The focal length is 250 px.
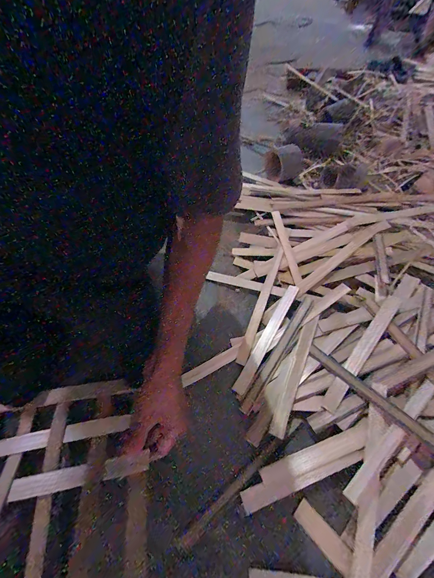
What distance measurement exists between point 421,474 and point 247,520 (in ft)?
0.77

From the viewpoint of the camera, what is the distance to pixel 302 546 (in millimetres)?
311

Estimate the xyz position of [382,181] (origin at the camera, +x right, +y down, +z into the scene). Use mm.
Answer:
(373, -244, 568)

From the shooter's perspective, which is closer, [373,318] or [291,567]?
[291,567]

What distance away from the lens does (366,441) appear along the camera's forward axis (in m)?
0.35

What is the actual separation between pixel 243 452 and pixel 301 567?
0.13 m

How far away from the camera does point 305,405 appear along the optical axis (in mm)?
383

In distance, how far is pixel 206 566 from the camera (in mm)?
291

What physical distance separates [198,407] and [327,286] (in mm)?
334

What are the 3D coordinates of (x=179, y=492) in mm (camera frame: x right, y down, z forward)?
(-49, 267, 331)

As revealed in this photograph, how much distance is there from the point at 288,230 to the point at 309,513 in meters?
0.49

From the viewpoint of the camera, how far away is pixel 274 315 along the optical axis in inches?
18.79

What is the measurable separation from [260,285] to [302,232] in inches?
7.00

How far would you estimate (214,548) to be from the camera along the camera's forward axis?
30.1cm

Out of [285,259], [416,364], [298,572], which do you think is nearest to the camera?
[298,572]

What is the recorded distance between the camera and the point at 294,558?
0.30 metres

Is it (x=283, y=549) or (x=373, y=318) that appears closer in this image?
(x=283, y=549)

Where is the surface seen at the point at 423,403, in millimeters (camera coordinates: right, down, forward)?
(294, 163, 358)

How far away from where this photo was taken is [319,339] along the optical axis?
43.6 centimetres

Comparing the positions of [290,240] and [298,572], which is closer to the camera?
[298,572]

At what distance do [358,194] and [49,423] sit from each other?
0.78 meters

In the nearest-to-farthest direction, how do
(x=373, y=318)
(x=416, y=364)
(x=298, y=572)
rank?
(x=298, y=572), (x=416, y=364), (x=373, y=318)

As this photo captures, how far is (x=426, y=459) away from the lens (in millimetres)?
328
